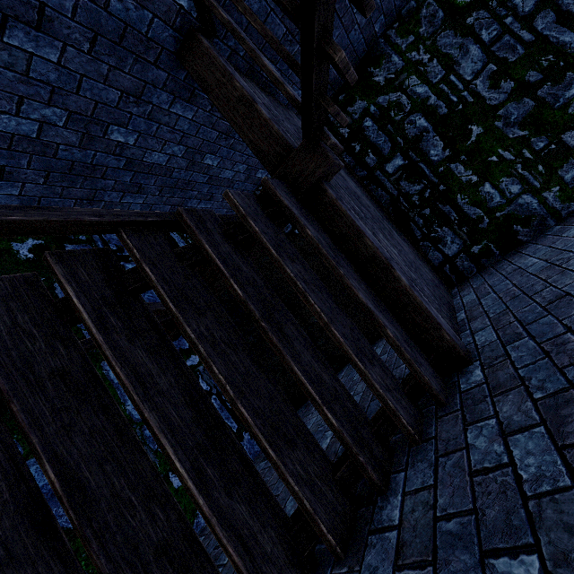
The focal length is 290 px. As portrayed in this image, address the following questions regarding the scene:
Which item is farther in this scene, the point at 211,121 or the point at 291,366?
the point at 211,121

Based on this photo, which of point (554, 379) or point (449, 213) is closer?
point (554, 379)

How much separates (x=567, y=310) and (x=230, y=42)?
4.07 metres

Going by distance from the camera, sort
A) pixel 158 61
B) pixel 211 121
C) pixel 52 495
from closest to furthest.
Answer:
pixel 52 495 → pixel 158 61 → pixel 211 121

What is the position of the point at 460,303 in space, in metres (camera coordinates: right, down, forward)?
(2.33, 0.22, 3.86)

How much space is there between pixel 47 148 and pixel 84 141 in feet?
1.16

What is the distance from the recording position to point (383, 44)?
4.72 meters

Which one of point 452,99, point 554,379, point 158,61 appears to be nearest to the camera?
point 554,379

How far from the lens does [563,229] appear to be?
12.2 ft

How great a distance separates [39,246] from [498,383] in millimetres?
4957

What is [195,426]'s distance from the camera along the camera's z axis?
150 centimetres

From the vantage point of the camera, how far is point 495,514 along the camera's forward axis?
1126 millimetres

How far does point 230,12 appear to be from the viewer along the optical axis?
2930 mm

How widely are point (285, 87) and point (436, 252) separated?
12.4 ft

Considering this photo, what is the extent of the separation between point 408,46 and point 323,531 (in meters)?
6.20

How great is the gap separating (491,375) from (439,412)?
1.40 feet

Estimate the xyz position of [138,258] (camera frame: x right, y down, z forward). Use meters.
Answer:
(-0.87, -0.17, 1.69)

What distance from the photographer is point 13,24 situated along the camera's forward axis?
6.81 feet

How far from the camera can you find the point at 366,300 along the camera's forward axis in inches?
84.8

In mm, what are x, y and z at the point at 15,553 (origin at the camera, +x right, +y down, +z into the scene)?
(-1049, 1031, 1109)

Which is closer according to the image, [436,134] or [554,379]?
[554,379]

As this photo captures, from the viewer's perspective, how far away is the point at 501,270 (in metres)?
3.93

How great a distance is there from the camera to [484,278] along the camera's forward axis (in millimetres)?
4141
